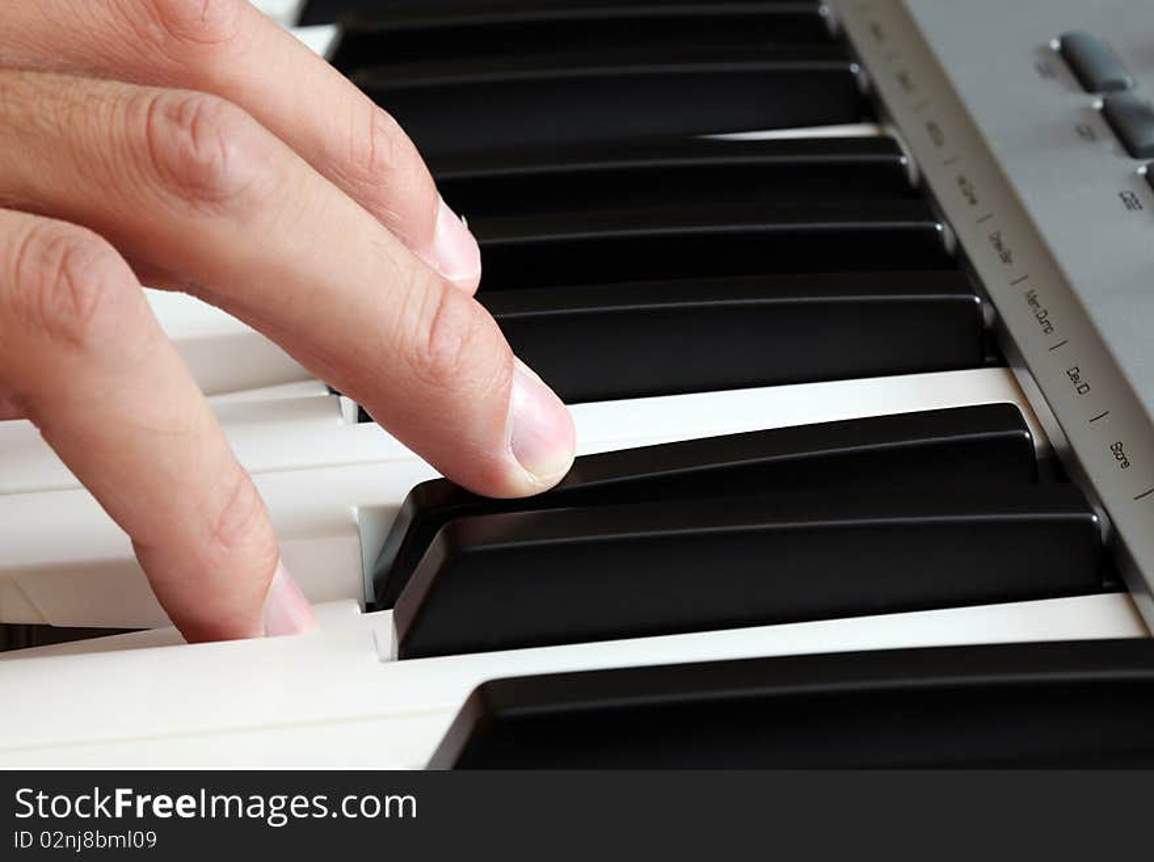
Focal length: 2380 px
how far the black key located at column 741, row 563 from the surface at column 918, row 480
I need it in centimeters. 3.1 cm.
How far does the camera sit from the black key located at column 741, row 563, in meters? 0.279 m.
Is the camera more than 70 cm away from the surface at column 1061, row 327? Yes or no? No.
